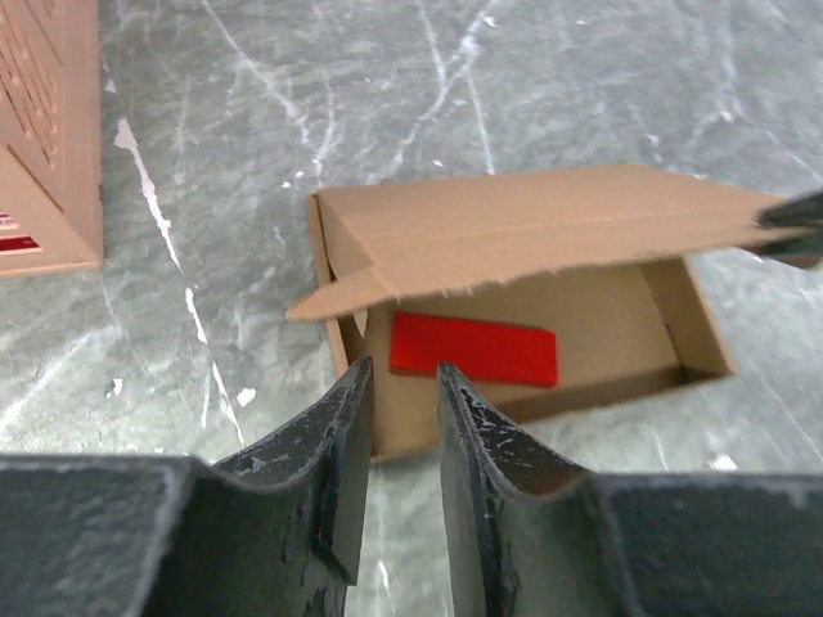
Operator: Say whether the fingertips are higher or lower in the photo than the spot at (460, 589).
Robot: higher
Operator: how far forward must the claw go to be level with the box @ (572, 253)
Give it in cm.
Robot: 2.5 cm
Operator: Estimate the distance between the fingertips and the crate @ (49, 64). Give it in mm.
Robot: 216 mm
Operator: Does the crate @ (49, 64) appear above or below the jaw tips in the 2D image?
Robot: above
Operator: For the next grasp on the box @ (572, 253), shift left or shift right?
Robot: right
